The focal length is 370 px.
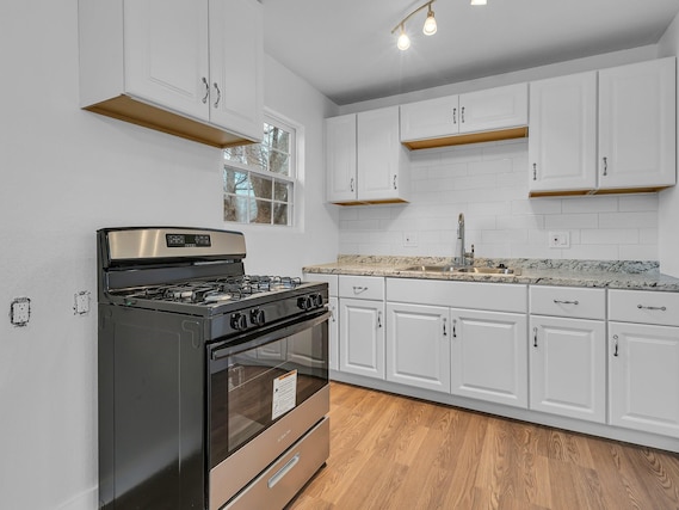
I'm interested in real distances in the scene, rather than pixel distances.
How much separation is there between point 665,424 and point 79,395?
282 cm

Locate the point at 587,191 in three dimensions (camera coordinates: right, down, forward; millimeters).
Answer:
(1688, -431, 2484)

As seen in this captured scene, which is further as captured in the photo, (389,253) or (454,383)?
(389,253)

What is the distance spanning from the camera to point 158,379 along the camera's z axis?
1.27 metres

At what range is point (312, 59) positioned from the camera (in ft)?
8.87

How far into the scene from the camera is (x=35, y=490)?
1329 millimetres

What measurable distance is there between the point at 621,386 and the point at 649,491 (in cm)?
52

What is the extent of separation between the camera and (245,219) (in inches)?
101

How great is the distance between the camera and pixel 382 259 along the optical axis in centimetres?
338

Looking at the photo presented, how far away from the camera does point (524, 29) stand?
231 cm

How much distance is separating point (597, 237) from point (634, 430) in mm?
1263

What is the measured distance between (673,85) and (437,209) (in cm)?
163

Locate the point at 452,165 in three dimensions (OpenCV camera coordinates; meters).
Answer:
(0.96, -0.76, 3.10)

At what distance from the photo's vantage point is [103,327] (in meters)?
1.49

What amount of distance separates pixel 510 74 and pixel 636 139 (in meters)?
1.06

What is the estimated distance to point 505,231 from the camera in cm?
291

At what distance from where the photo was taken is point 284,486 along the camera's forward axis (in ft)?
5.03

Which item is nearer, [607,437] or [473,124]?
[607,437]

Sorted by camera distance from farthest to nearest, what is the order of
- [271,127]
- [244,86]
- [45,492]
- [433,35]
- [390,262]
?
[390,262], [271,127], [433,35], [244,86], [45,492]

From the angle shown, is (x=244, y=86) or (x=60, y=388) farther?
(x=244, y=86)

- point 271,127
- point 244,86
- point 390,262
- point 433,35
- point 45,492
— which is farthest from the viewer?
point 390,262

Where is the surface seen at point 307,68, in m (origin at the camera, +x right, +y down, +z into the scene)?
(-0.25, -1.45, 2.85)

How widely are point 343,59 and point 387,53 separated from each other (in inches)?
12.9
